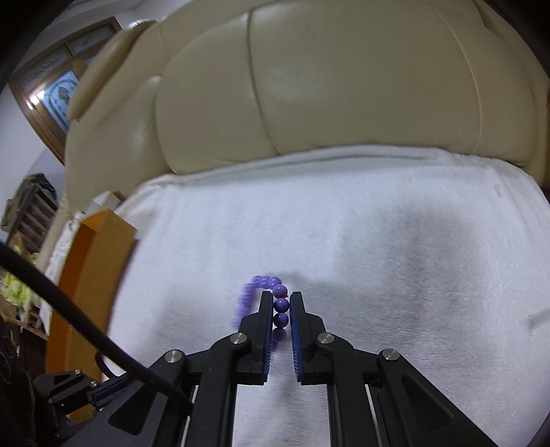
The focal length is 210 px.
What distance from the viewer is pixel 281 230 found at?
18.9cm

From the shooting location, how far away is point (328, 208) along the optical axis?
187 millimetres

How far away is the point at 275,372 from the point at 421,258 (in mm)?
135

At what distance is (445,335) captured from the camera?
9.9cm

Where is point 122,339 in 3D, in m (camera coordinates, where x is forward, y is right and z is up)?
(0.182, -0.187, -0.116)

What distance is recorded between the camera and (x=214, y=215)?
234 millimetres

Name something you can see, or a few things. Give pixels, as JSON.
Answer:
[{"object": "purple bead bracelet", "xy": [281, 304]}]

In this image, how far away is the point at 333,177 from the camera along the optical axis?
20.7 cm

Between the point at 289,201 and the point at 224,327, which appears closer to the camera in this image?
the point at 224,327

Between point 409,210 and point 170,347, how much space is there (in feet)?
0.806

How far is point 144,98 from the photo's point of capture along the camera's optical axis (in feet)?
1.011

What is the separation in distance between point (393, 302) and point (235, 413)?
139 millimetres

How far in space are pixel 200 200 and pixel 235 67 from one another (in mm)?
187

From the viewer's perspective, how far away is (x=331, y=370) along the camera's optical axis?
0.068 m

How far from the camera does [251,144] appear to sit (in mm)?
246

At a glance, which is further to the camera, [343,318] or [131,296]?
[131,296]

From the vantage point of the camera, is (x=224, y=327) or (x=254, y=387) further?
(x=224, y=327)

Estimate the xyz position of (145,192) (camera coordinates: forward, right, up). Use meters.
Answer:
(0.350, -0.263, 0.099)
